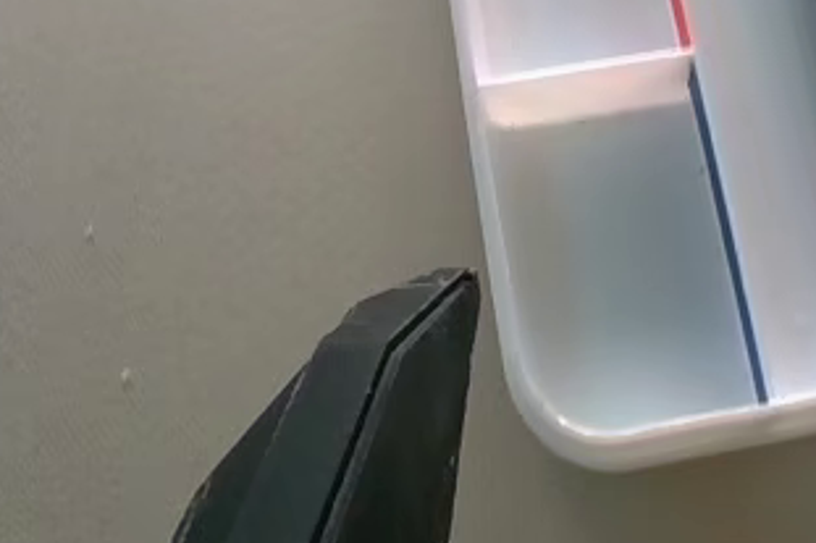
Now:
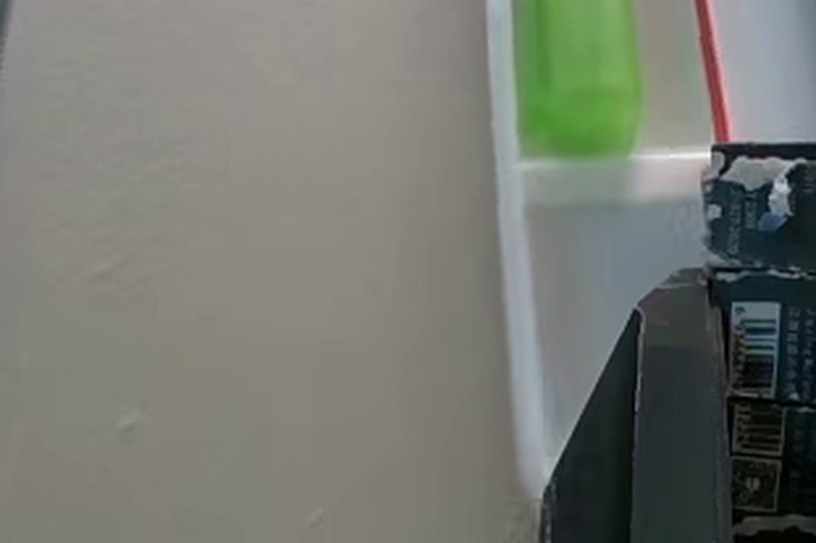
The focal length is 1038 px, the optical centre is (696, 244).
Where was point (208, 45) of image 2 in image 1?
[175, 6]
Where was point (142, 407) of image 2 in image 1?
[140, 359]
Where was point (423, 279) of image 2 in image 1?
[401, 211]
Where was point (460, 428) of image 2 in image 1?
hidden
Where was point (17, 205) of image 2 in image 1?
[5, 178]
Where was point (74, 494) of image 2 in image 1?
[82, 446]
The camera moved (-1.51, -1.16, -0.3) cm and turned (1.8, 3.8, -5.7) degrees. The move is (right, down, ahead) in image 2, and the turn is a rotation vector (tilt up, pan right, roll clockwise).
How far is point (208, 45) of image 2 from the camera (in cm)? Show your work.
Same point in image 1: (175, 6)
Lens distortion: small
Without the rotation = (175, 6) rotated by (-1.8, -3.8, 5.7) degrees = (116, -23)
Parallax in x = 116 − 208 = -92 px
Pixels from centre = 116 − 696 = -580 px
Depth = (focal length × move right − pixels from centre × move ahead) ÷ parallax = (1038 × (-1.51) − (-580) × (-0.3)) ÷ (-92) = (-1567.38 − 174) ÷ (-92) = -1741.38 ÷ (-92) = 18.9 cm
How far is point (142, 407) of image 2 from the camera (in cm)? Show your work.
Same point in image 1: (140, 359)
Lens distortion: small
Without the rotation = (140, 359) rotated by (-1.8, -3.8, 5.7) degrees = (35, 335)
Parallax in x = 35 − 142 = -107 px
Pixels from centre = 35 − 696 = -661 px
Depth = (focal length × move right − pixels from centre × move ahead) ÷ parallax = (1038 × (-1.51) − (-661) × (-0.3)) ÷ (-107) = (-1567.38 − 198.3) ÷ (-107) = -1765.68 ÷ (-107) = 16.5 cm
